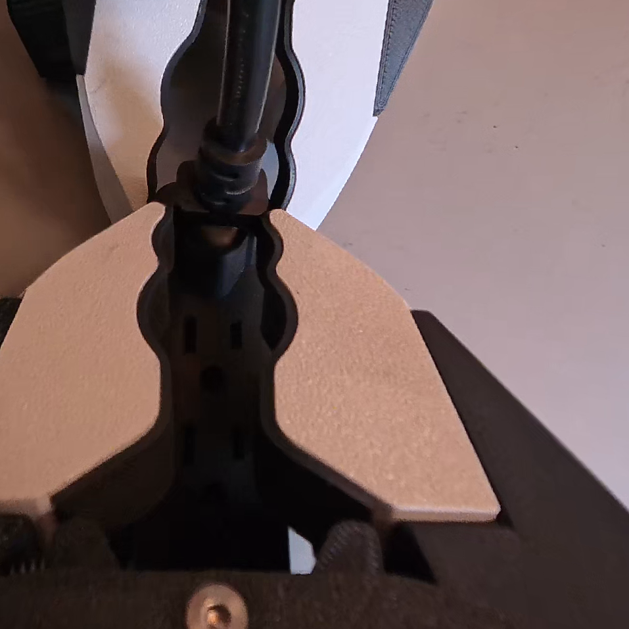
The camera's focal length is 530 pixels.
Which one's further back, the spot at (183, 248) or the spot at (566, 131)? Of the two, the spot at (183, 248) and the spot at (566, 131), the farther is the spot at (566, 131).
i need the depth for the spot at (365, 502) Along the camera's viewing axis, the spot at (365, 502) is 69 millimetres out.
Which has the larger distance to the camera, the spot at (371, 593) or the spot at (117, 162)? When the spot at (371, 593) and the spot at (117, 162) are compared by camera distance, the farther is the spot at (117, 162).
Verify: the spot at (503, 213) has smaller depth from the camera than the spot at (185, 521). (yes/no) No
